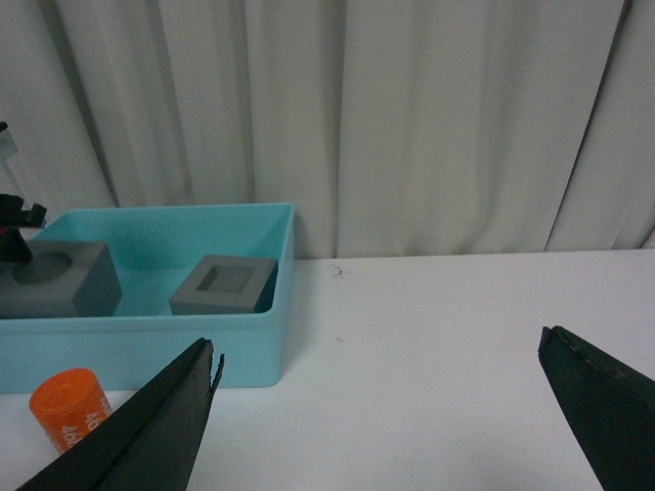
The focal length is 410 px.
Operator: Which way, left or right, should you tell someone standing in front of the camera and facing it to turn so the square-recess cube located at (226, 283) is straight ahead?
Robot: right
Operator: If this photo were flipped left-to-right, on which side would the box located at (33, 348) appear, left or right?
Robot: right
